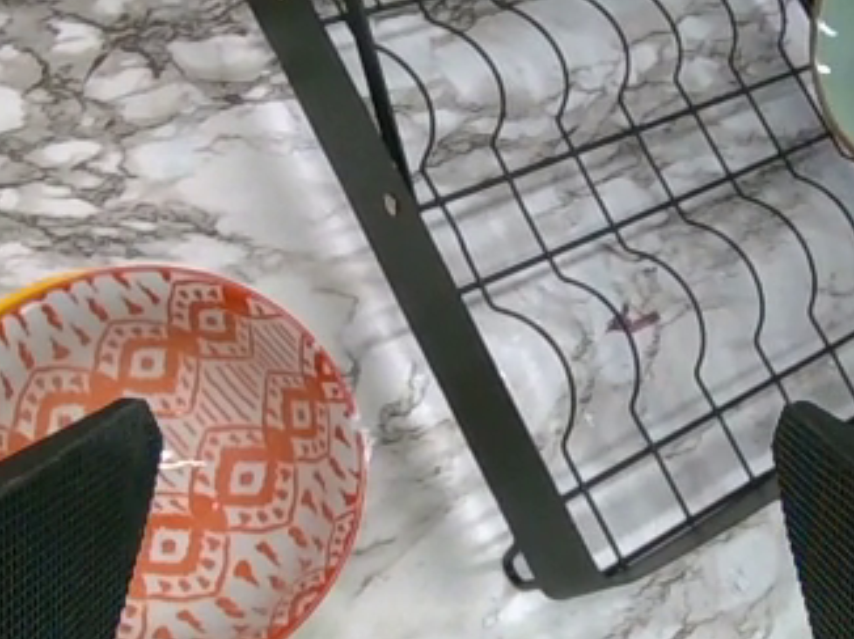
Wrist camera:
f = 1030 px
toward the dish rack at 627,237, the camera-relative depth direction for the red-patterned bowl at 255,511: farther
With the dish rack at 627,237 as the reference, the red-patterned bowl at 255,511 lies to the left in the picture.
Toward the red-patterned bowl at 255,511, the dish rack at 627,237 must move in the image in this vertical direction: down.
